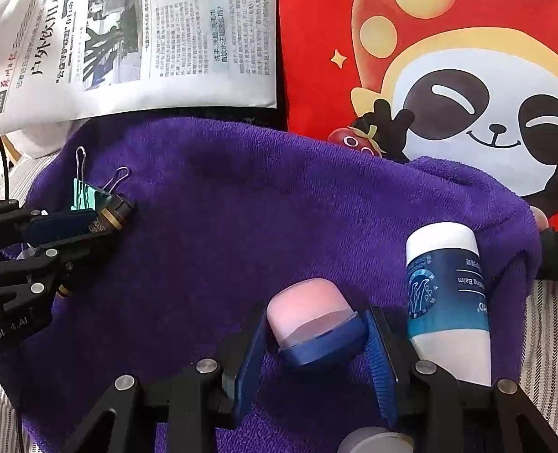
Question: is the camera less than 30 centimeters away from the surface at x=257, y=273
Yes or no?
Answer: yes

